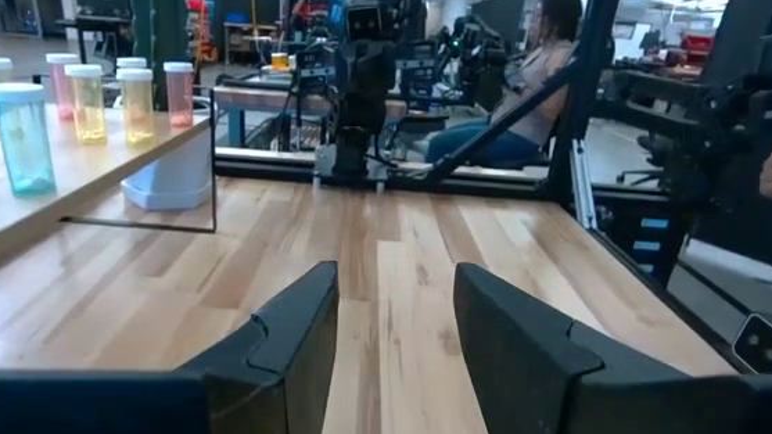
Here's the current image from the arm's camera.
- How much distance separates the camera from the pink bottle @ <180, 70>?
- 0.438 m
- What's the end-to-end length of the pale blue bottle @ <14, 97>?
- 0.064 m
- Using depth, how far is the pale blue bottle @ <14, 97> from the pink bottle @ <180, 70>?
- 0.208 m
